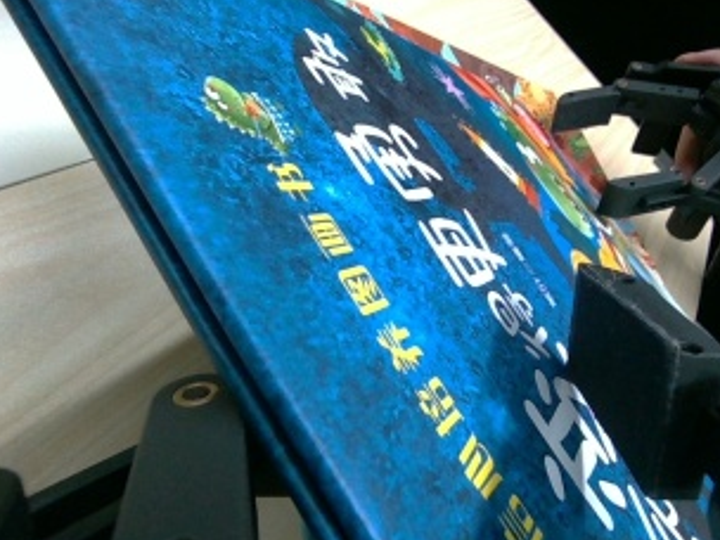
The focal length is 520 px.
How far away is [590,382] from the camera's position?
110mm

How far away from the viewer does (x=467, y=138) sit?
21.6 centimetres

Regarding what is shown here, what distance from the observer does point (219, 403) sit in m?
0.074

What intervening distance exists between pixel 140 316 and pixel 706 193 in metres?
0.265

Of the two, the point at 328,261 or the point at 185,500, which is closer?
the point at 185,500

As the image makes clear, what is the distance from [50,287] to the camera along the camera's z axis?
0.163 meters

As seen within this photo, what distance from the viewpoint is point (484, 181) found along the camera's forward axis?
0.650 feet

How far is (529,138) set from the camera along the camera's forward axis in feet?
0.928

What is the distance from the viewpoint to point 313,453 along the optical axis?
0.066m

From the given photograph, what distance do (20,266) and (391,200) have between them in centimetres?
11.3

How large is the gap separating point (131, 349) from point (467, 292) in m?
0.106

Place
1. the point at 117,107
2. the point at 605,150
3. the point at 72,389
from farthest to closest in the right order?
1. the point at 605,150
2. the point at 72,389
3. the point at 117,107

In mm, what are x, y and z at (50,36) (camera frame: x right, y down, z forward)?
(-48, -36, 85)

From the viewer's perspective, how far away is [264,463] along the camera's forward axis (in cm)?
7.2

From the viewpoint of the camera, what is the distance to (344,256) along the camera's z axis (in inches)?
3.66

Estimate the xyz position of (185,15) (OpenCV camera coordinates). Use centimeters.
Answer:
(-3.7, -5.5, 11.5)

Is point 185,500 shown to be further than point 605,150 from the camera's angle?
No

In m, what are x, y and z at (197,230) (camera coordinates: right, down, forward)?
(-0.023, -0.006, 0.075)

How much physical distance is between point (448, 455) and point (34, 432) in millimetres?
119

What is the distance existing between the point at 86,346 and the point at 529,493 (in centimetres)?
13.3

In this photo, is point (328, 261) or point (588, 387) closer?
point (328, 261)

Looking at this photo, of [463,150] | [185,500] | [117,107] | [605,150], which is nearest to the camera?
[185,500]

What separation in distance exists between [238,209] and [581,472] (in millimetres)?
85
